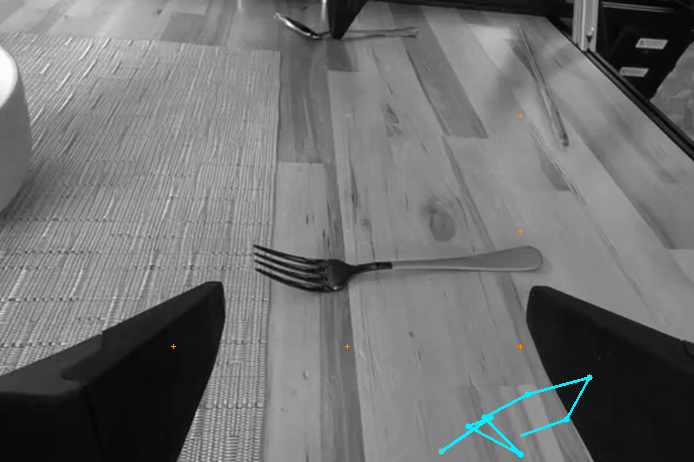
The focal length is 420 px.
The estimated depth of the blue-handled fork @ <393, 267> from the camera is 241 mm.
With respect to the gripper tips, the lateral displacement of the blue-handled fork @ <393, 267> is 16 mm right.
